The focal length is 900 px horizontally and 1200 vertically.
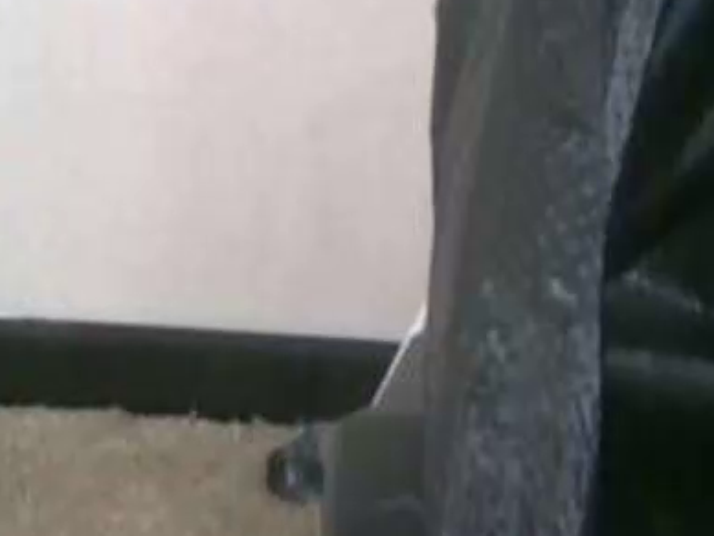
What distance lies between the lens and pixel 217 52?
456 millimetres

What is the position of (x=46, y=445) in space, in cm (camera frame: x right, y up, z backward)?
(-19.3, -8.3, -56.0)

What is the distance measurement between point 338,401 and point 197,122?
0.176m

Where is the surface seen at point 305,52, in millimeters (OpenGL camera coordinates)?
(-25, 81, -457)

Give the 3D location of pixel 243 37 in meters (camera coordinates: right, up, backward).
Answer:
(-0.056, 0.086, -0.452)

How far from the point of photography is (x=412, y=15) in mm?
448

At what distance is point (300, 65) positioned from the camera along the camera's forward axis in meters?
0.461

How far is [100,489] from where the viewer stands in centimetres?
54.8

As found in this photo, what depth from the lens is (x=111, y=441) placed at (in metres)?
0.567

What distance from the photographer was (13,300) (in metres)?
0.543

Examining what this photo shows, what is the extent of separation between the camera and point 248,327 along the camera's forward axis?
1.838 ft

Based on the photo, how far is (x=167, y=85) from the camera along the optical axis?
0.466 meters

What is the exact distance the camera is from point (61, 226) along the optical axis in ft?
1.687
